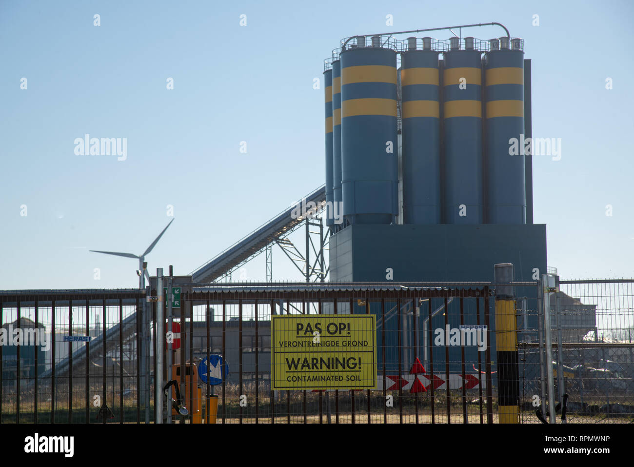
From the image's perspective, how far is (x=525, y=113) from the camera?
152 feet

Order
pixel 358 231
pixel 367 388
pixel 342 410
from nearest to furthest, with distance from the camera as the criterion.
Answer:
pixel 367 388
pixel 342 410
pixel 358 231

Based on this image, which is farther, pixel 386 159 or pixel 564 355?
pixel 386 159

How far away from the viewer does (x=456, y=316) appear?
36.3 metres

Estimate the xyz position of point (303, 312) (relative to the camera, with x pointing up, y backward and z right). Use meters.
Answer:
(-1.26, -11.23, -0.22)

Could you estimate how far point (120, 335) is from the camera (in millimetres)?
10812

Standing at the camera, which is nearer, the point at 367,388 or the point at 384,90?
the point at 367,388

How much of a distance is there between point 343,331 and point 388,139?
3056cm

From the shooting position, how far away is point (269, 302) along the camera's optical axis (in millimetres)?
12430

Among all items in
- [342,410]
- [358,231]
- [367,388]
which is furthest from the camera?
[358,231]

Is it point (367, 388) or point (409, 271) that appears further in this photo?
point (409, 271)

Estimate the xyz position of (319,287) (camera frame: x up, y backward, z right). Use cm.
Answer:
(-98, -1291, 5)

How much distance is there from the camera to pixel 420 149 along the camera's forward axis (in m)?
40.9

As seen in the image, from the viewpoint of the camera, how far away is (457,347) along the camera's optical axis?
37750mm

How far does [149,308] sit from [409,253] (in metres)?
29.7

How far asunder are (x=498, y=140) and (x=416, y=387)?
101 ft

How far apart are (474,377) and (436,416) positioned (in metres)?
2.82

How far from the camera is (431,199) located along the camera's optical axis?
134 feet

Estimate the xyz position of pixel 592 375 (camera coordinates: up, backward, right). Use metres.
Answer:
(-5.07, -25.17, 9.84)

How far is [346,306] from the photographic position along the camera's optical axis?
2980 cm

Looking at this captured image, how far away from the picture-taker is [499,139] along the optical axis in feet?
136

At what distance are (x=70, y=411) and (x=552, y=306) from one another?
7.82 metres

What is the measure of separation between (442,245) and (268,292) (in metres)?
29.6
